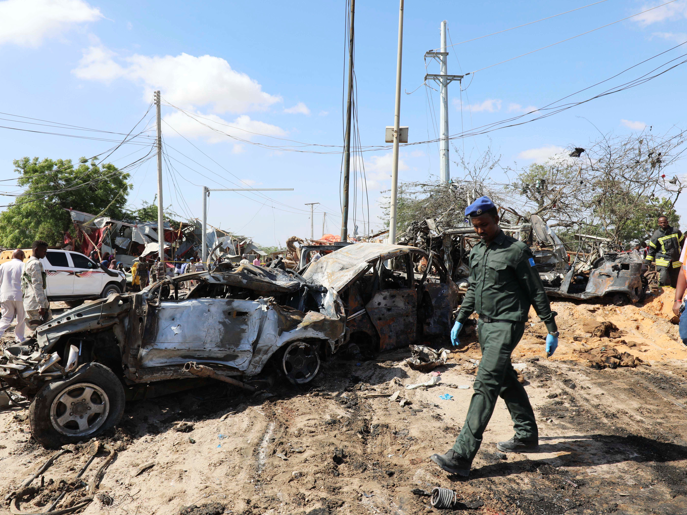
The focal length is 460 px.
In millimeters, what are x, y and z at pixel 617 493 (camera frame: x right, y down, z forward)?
(1775, 1530, 3065)

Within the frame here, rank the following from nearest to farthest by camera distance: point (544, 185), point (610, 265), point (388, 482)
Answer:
point (388, 482) < point (610, 265) < point (544, 185)

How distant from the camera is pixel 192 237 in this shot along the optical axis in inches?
1043

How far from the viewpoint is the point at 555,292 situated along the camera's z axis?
10.3 metres

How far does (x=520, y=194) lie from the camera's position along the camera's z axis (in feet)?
62.6

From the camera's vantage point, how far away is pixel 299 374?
5.68 meters

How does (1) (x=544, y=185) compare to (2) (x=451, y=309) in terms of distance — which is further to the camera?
(1) (x=544, y=185)

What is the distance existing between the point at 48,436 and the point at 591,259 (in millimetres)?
11334

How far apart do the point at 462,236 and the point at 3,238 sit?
2393 centimetres

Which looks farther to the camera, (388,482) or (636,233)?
(636,233)

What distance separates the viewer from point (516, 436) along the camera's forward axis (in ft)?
12.2

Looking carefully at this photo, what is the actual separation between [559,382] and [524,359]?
1.12m

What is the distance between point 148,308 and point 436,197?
16.1 metres

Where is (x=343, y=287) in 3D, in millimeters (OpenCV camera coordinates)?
(-6, 408, 6330)

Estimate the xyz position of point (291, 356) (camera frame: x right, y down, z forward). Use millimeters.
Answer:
(-637, 1200, 5610)

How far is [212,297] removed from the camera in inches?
202

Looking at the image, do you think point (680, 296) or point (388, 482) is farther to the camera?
point (680, 296)

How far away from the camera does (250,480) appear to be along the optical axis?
11.1 ft

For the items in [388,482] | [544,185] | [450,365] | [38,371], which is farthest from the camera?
[544,185]

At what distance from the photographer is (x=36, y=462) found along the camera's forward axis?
12.6ft

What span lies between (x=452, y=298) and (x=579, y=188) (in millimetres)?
12438

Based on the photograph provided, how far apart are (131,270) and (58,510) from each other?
1650cm

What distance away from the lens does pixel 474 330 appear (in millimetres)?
8096
